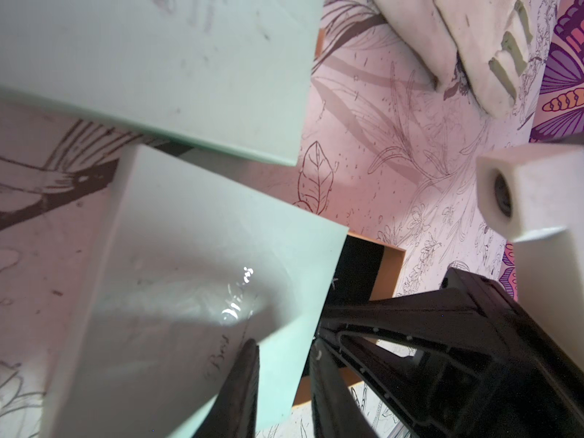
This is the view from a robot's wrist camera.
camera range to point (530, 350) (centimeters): 11.0
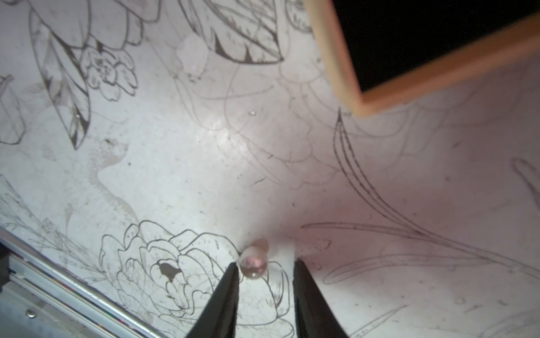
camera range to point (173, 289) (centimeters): 12.6
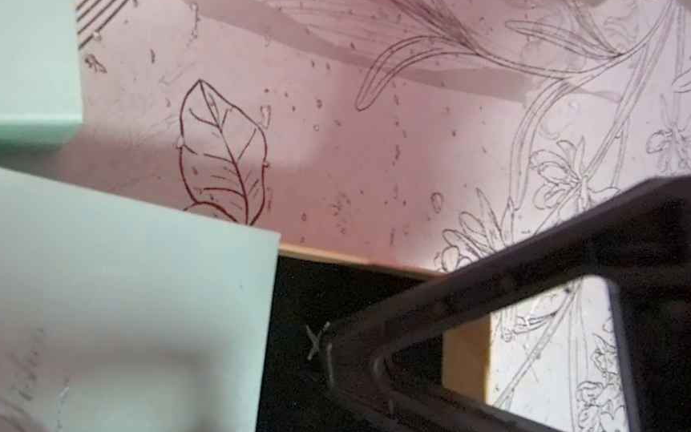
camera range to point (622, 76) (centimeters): 27.5
